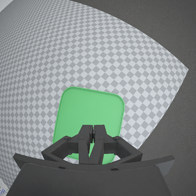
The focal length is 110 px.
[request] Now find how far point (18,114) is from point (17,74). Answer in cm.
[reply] ~20.5 cm
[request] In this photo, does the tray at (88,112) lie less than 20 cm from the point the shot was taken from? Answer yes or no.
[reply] no
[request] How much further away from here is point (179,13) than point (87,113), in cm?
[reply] ~91.4 cm
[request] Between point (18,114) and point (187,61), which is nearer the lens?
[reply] point (18,114)
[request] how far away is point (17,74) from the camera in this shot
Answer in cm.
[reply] ~46.0 cm
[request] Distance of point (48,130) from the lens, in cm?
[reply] ~39.4 cm
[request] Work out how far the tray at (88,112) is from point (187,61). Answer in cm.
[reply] ~155.8 cm
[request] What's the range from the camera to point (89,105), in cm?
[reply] ~39.5 cm
